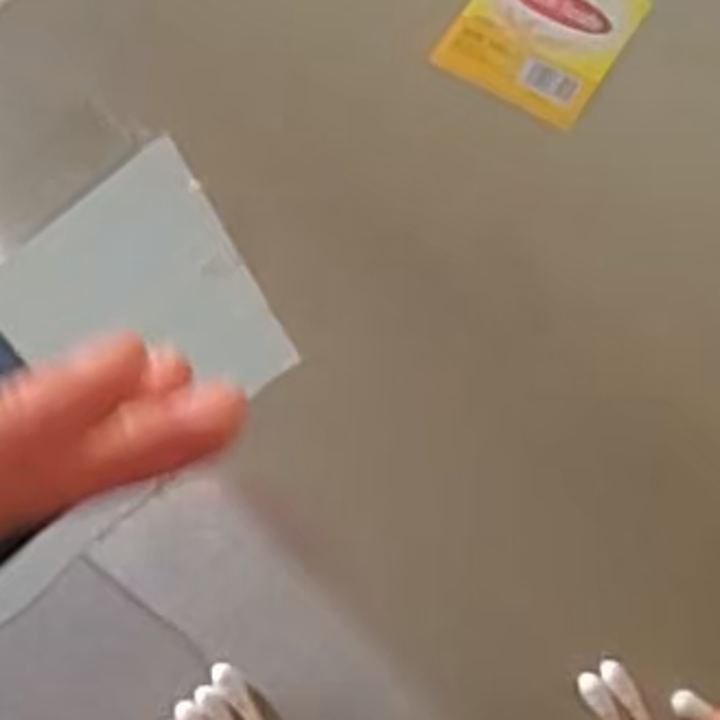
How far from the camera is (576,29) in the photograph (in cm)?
31.3

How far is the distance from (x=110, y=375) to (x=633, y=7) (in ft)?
0.564

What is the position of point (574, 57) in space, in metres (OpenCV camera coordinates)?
(0.052, -0.074, 0.310)

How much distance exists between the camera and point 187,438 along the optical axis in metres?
0.227

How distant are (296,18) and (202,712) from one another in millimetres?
185

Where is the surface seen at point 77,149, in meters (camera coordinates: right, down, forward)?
(-0.068, -0.051, 0.319)

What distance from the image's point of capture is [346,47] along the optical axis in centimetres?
35.8

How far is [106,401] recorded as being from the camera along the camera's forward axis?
0.209 m

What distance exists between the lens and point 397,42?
0.355m

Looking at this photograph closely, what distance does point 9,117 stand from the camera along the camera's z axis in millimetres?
323

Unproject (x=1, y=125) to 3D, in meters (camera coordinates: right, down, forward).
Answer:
(-0.087, -0.057, 0.323)

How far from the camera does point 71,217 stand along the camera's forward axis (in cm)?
31.2

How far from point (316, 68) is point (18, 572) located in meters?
0.159

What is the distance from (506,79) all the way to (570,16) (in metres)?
0.024

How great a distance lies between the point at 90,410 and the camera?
0.209m

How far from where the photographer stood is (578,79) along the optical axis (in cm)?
30.7
